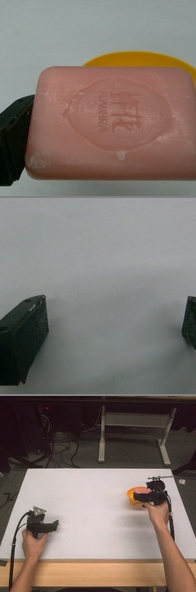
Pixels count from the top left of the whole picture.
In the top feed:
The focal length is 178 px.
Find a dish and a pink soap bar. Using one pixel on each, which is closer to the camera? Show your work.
Dish: pixel (153, 61), depth ≈ 18.4 cm
Pink soap bar: pixel (119, 122), depth ≈ 7.3 cm
Compare the depths: 7.3 < 18.4
Answer: pink soap bar
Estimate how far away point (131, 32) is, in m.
0.271
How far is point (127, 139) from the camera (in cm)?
7.0
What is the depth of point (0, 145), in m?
0.064
